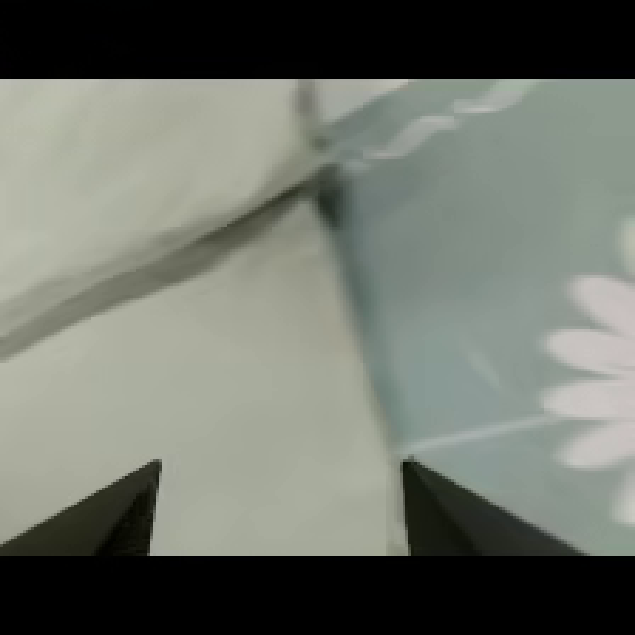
Input: For my depth test, please say which of point (540, 248) and point (301, 157) is the farther object.
A) point (540, 248) B) point (301, 157)
Output: B)
Input: How far does the camera sit from point (384, 202)?
A) 26 cm B) 16 cm C) 41 cm D) 66 cm
Output: A)
Input: Tell me how far into the scene point (449, 248) sits, measured from the camera.
A) 51 cm B) 25 cm
Output: B)
Input: What's the distance from my viewpoint to point (35, 364)?
A) 16 cm B) 39 cm C) 25 cm
Output: B)
Input: Looking at this photo, what's the depth of point (401, 423)?
A) 19 cm B) 27 cm C) 38 cm
Output: B)
Input: Please compute the straight-line distance between point (301, 157) and point (384, 202).
A) 1 cm B) 7 cm C) 2 cm D) 4 cm
Output: D)
Input: Measure how far point (511, 367) and point (401, 423) are from each other.
A) 5 cm B) 3 cm
Output: A)
Input: Measure point (449, 248) to point (35, 364), straight line.
A) 25 cm B) 3 cm C) 13 cm D) 7 cm
Output: A)
